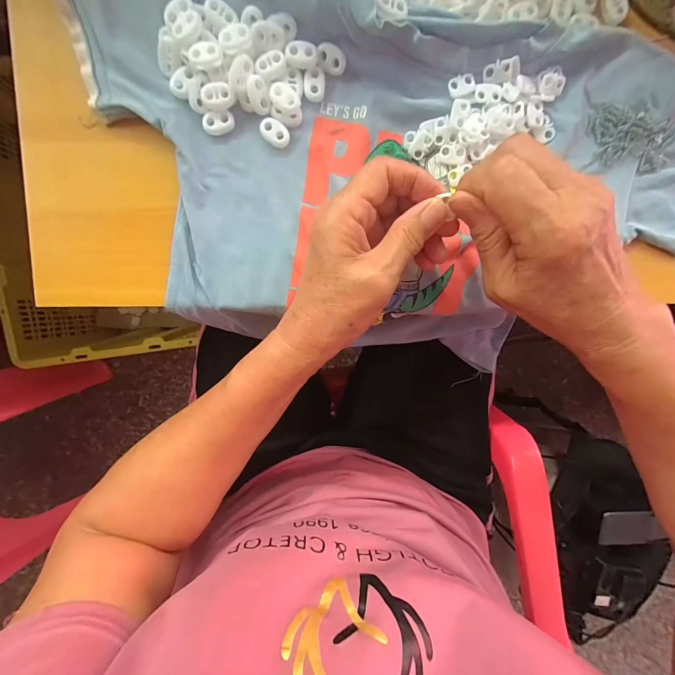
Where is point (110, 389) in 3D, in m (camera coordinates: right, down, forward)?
(-0.544, 0.123, 0.770)

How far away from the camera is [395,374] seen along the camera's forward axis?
1.342 feet

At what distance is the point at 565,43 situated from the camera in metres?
0.220

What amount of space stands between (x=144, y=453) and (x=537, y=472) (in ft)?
1.149

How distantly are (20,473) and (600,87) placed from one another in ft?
4.119

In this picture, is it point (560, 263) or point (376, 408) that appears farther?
point (376, 408)

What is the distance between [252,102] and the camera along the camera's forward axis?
0.740 ft

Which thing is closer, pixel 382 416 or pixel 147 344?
pixel 382 416

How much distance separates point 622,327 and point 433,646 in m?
0.202

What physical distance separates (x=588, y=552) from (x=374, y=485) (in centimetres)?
42.9

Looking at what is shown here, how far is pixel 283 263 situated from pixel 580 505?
59.0 centimetres

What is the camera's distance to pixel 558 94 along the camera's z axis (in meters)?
0.235

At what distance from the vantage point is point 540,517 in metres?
0.313

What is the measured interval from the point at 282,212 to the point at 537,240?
168mm

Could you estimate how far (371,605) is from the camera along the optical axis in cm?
18.5

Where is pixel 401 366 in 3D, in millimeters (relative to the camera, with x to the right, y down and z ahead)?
(81, 36, 408)

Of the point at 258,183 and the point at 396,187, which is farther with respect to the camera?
the point at 258,183

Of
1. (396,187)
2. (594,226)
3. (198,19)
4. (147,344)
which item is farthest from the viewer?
(147,344)

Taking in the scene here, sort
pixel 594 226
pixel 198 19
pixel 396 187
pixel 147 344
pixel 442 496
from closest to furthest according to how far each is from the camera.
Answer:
pixel 594 226 → pixel 396 187 → pixel 198 19 → pixel 442 496 → pixel 147 344

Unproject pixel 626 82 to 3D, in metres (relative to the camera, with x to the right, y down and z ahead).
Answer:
(0.212, -0.187, 0.236)

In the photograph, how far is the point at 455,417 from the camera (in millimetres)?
381

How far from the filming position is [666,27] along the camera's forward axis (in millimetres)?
235

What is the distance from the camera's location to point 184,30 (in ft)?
0.693
